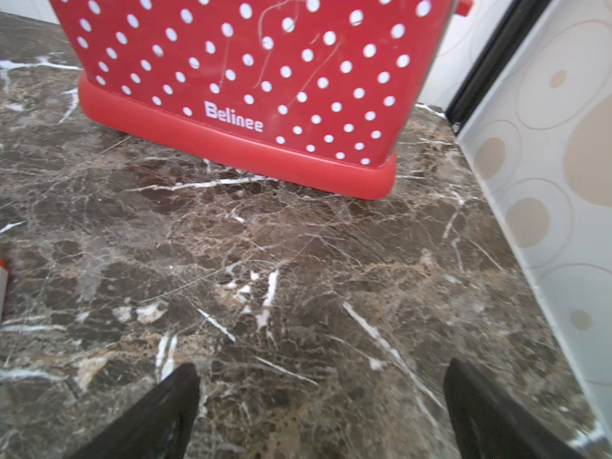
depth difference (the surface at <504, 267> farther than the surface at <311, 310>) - 49 millimeters
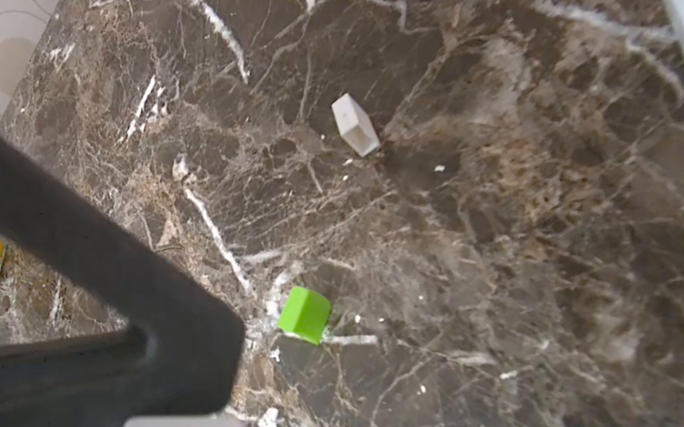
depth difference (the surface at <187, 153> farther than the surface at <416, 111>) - 72 millimeters
